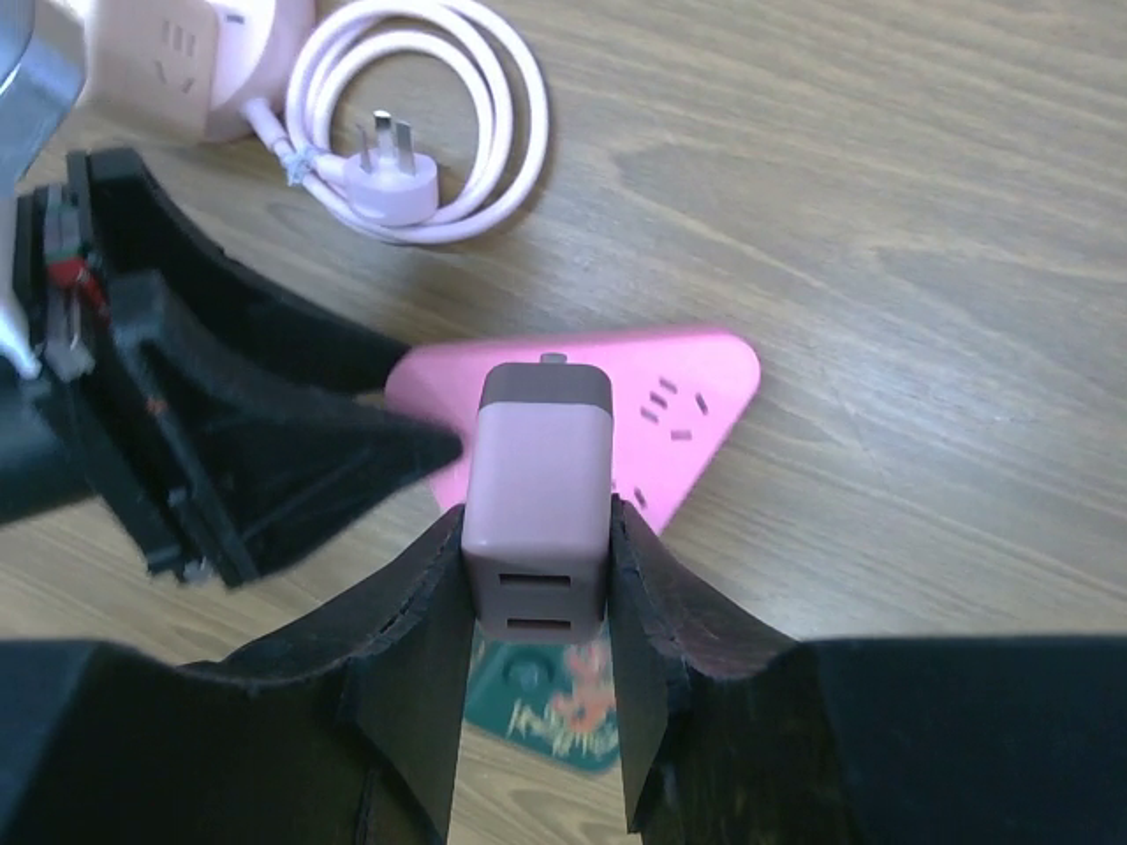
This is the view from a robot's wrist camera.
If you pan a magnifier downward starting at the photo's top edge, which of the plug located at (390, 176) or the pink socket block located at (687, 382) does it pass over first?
The plug
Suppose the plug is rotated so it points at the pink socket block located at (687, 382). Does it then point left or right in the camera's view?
Right
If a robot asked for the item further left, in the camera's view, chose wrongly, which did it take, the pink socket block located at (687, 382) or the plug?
The pink socket block
